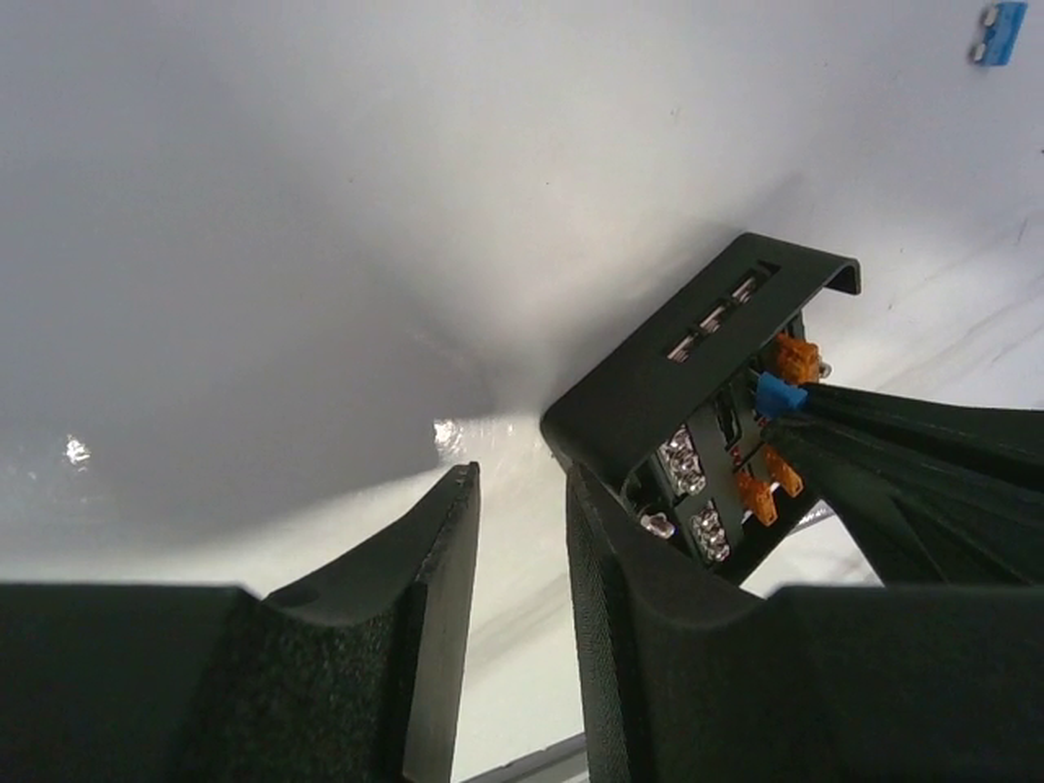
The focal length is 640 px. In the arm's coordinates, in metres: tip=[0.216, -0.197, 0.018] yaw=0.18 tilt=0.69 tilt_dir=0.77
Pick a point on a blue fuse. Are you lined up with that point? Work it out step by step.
Blue fuse: at (1002, 44)
Spot straight below the gripper: (470, 448)
Error right in the picture ~ 0.209 m
Error up in the picture ~ 0.087 m
Picture right, in the arm's axes = (cos(yaw), sin(yaw)) = (cos(0.18), sin(0.18)) = (0.984, 0.179)
Picture up, in the arm's axes = (-sin(yaw), cos(yaw)) = (-0.179, 0.984)
Move = error right * picture right + error up * picture up = 0.209 * (0.984, 0.179) + 0.087 * (-0.179, 0.984) = (0.190, 0.123) m
Goal = tip + move = (0.216, -0.197) + (0.190, 0.123) = (0.406, -0.074) m
Distance to move = sqrt(0.190**2 + 0.123**2) = 0.226 m
Lined up (within 0.02 m)? 0.226 >= 0.02, so no
